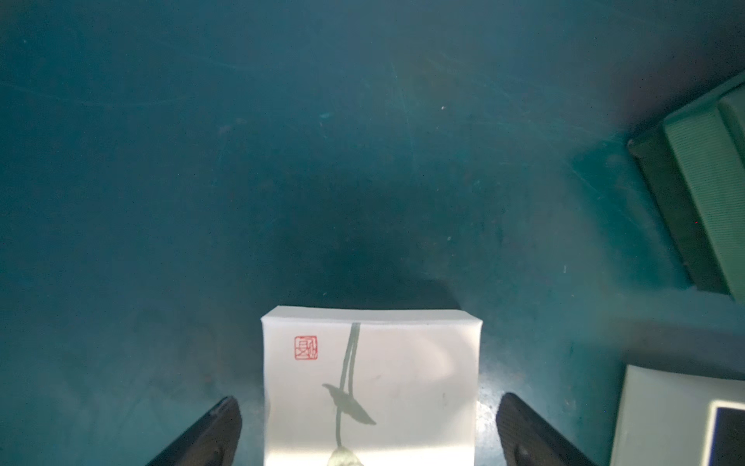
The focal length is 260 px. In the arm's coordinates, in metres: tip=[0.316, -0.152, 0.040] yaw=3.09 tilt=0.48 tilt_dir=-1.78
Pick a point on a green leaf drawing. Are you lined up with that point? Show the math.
Green leaf drawing: pixel (345, 402)
Going straight down, the gripper lands at: (368, 386)
Offset right in the image ~ -0.010 m
Offset up in the image ~ -0.007 m
Image right, in the arm's axes = (cos(yaw), sin(yaw)) = (cos(3.09), sin(3.09)) = (-0.999, 0.052)
Image up, in the arm's axes = (-sin(yaw), cos(yaw)) = (-0.052, -0.999)
Move = offset right * image right + offset up * image up = -0.010 * (-0.999, 0.052) + (-0.007) * (-0.052, -0.999) = (0.010, 0.006) m
Target = tip + move = (0.316, -0.152) + (0.010, 0.006) = (0.326, -0.146) m
Distance to move = sqrt(0.010**2 + 0.006**2) = 0.012 m
Lined up (within 0.02 m)? 0.012 < 0.02, so yes
